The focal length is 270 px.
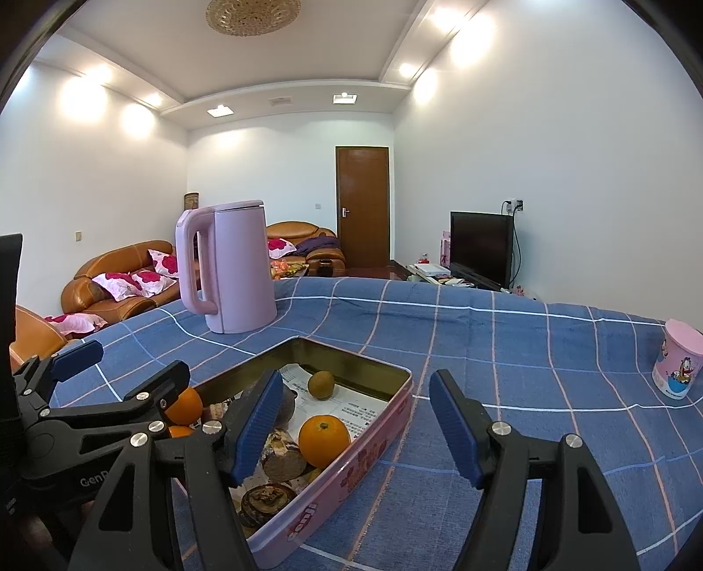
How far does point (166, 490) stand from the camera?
2.27 inches

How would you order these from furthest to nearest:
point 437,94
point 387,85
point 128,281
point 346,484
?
point 387,85, point 437,94, point 128,281, point 346,484

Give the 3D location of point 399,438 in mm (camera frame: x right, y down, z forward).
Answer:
(39, 118, 211)

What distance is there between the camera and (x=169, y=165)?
3105 millimetres

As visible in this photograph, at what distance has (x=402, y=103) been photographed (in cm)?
322.6

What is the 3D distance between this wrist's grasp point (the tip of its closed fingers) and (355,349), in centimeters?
23.9

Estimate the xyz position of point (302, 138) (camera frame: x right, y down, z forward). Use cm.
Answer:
(-85.3, -267.5, 377.8)

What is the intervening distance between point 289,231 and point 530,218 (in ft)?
10.680

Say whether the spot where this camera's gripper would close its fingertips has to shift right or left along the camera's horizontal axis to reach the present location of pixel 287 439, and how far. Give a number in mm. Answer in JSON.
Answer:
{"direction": "left", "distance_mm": 50}

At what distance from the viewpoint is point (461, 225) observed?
6.214ft

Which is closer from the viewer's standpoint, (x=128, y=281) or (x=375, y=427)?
(x=375, y=427)

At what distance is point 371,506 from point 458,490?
6.5cm

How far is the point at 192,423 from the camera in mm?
173

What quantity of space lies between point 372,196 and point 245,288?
421.3cm

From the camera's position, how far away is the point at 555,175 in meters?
1.035

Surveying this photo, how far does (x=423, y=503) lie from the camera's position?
0.145 meters

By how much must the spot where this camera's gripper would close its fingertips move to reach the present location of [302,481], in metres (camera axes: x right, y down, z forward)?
(-0.040, 0.097, 0.038)

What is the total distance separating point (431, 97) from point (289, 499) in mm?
3383

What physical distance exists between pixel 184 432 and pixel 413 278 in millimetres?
2391

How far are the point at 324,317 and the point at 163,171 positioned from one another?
14.087 ft

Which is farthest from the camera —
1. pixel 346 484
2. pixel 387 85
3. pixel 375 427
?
pixel 387 85

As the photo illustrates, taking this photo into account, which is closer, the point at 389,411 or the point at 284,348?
the point at 389,411

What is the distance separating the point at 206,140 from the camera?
3.526 m

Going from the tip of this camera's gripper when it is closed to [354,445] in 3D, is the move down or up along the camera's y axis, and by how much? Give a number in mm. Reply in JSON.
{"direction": "down", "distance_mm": 54}

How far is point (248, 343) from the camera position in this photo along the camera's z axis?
380 millimetres

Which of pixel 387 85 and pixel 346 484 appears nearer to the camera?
pixel 346 484

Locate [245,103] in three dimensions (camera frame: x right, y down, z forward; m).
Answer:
(-1.636, -2.988, 2.998)
